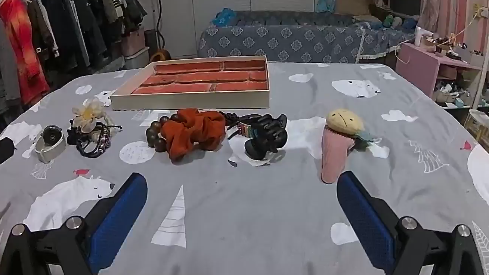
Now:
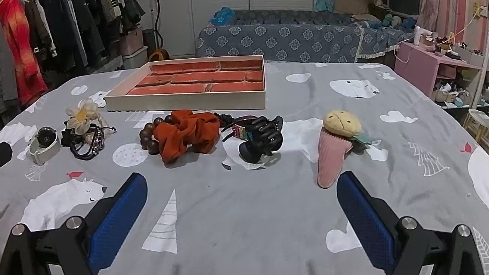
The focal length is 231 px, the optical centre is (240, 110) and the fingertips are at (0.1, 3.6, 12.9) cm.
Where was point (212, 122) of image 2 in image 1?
[218, 120]
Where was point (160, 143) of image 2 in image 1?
[168, 141]
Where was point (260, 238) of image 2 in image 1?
[266, 234]
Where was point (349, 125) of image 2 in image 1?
[351, 123]
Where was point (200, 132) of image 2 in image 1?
[206, 129]
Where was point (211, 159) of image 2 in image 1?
[218, 156]
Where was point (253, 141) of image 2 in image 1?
[258, 138]
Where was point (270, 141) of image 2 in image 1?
[275, 138]
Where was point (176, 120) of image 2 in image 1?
[183, 118]
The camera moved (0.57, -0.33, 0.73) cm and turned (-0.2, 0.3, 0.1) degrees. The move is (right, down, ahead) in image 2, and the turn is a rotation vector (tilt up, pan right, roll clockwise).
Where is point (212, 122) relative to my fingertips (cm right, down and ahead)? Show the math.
Match in image 1: (218, 120)
Lens distortion: small
Without the rotation = (218, 120) rotated by (0.2, -0.3, -0.1) degrees = (217, 119)
Shift in x = 217 - 212 = 5 px, too small to triangulate
Depth ≈ 32.7 cm
Right of the camera = (x - centre x) * depth / focal length = (212 - 240) * 32.7 / 231 = -4.0 cm
Down from the camera = (y - centre y) * depth / focal length = (122 - 110) * 32.7 / 231 = 1.7 cm
From the fingertips = (right, down, depth) - fingertips = (-4.0, 1.7, 32.7) - (0.1, 3.6, 12.9) = (-4.1, -1.9, 19.8) cm
Between the fingers? no
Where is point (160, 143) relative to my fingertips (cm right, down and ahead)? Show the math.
Match in image 1: (168, 141)
Lens distortion: small
Without the rotation = (168, 141) rotated by (0.2, -0.3, -0.1) degrees = (167, 140)
Shift in x = 167 - 160 = 7 px, too small to triangulate
Depth ≈ 27.8 cm
Right of the camera ≈ -10.0 cm
Down from the camera ≈ 4.2 cm
From the fingertips = (right, down, depth) - fingertips = (-10.0, 4.2, 27.8) - (0.1, 3.6, 12.9) = (-10.1, 0.6, 14.9) cm
Between the fingers? no
